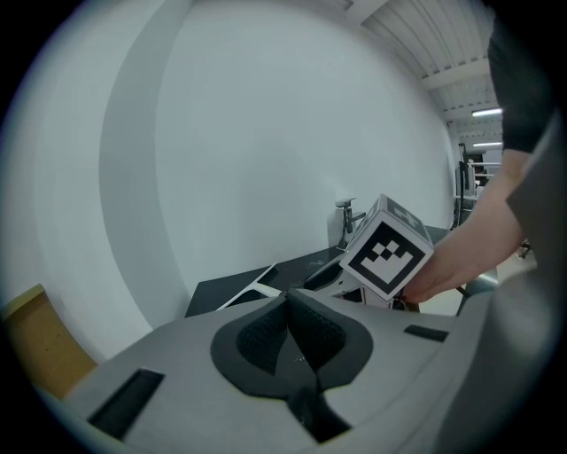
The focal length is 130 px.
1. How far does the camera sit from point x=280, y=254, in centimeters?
I'd estimate 43.3 centimeters.
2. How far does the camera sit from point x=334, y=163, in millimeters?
It's about 422 millimeters away.
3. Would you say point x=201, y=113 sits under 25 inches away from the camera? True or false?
True
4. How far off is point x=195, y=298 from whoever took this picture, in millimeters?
316 millimeters, roughly.
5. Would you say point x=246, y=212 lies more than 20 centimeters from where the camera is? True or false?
True
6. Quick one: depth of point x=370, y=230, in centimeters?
About 10.9 centimeters from the camera.
